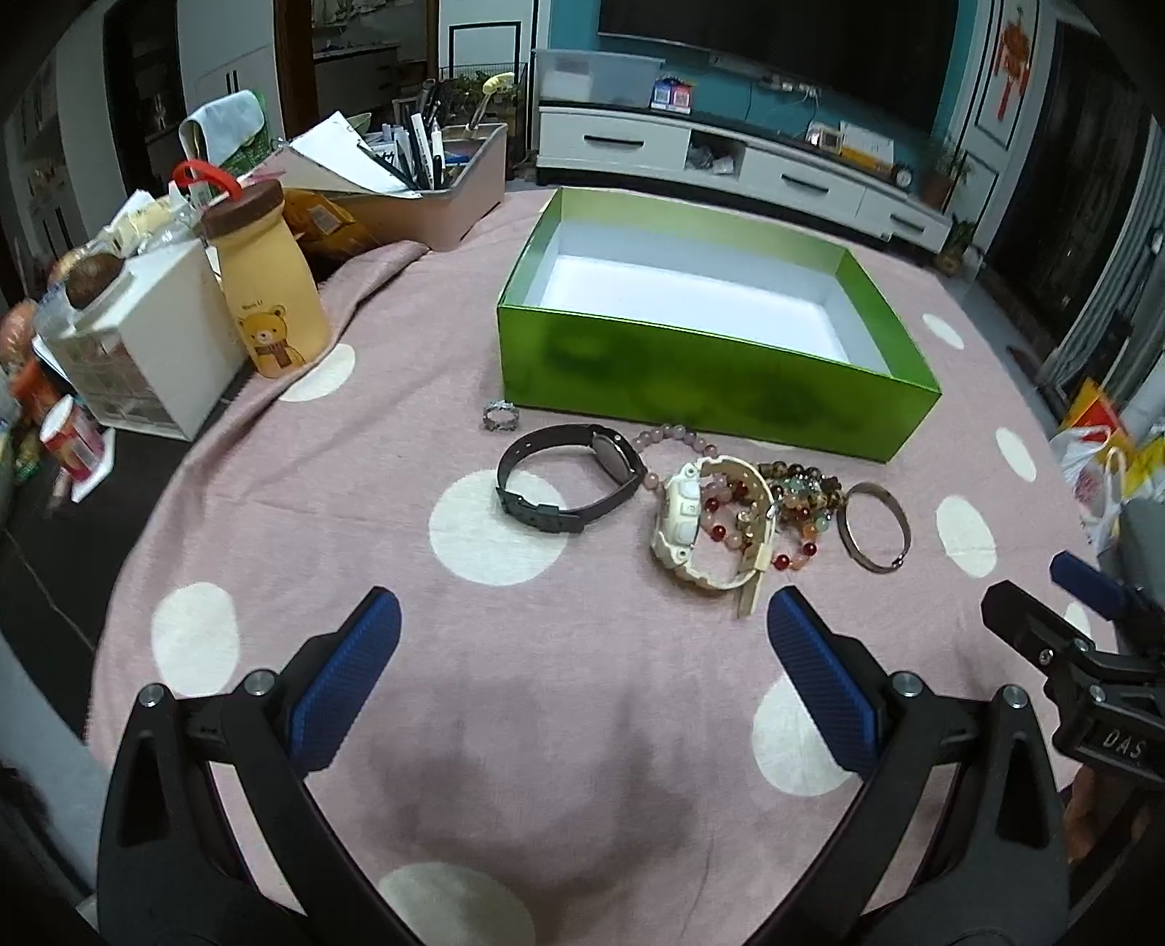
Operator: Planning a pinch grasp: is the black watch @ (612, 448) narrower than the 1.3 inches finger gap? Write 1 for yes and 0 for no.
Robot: 0
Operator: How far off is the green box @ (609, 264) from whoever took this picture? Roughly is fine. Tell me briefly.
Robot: Close to 15 inches.
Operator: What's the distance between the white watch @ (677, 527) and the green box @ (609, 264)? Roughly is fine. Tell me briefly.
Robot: Straight line: 11 inches.
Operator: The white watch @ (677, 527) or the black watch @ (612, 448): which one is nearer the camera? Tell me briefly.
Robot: The white watch, by the look of it.
